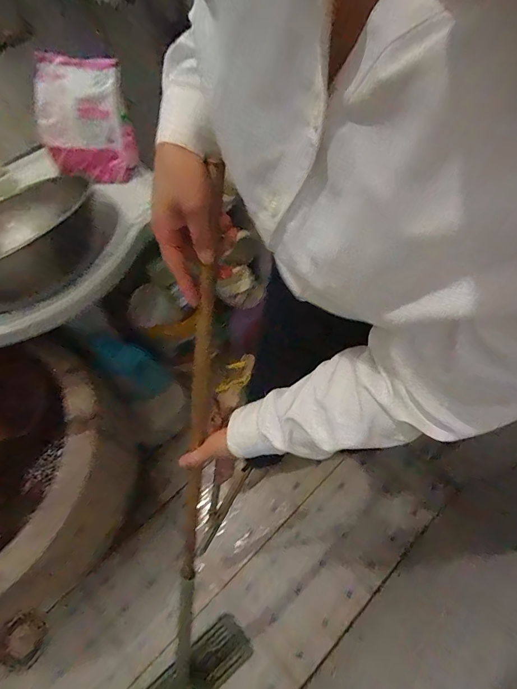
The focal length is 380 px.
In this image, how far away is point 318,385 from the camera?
1.323ft

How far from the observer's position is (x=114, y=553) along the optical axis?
1.075 metres

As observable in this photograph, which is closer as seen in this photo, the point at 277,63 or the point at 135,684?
the point at 277,63

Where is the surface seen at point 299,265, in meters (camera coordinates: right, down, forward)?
(0.031, -0.060, 0.285)

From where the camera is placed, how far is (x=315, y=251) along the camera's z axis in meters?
0.264

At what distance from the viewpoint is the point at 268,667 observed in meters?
0.961

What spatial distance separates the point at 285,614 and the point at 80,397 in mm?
798

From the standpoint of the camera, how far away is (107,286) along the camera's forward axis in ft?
2.312

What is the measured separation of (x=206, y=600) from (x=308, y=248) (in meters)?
1.095

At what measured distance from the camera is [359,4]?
0.173 m

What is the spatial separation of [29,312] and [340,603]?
3.446 ft

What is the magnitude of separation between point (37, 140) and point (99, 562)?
1085 mm

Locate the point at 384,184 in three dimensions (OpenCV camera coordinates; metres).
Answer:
(0.063, -0.081, 0.189)

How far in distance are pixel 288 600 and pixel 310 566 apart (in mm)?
105

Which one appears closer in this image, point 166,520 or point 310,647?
point 310,647

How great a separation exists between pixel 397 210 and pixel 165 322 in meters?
0.968

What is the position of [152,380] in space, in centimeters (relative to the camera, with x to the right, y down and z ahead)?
(-31.6, 10.8, 111.9)

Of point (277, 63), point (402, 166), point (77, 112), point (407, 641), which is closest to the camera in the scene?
point (402, 166)

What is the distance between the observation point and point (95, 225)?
2.426 feet

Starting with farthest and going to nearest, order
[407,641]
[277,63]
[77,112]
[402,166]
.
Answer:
[407,641], [77,112], [277,63], [402,166]

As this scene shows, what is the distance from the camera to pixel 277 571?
1054 millimetres

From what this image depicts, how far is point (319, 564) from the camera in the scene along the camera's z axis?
1.072m
